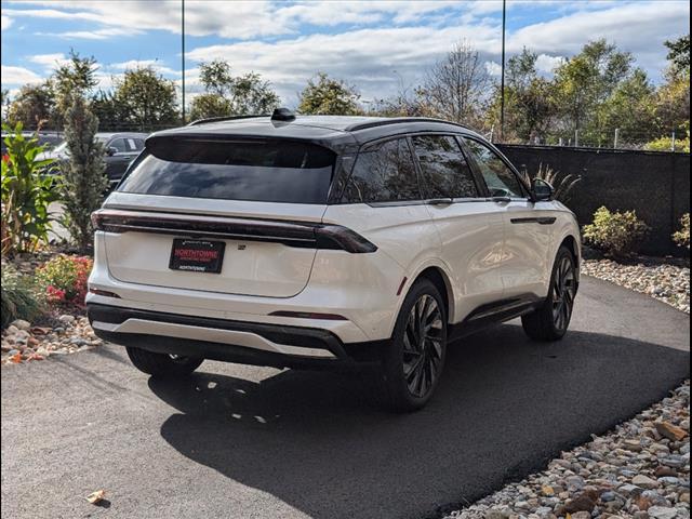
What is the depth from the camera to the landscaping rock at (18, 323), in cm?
713.7
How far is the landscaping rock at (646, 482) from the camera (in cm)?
427.7
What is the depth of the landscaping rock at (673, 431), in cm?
500.0
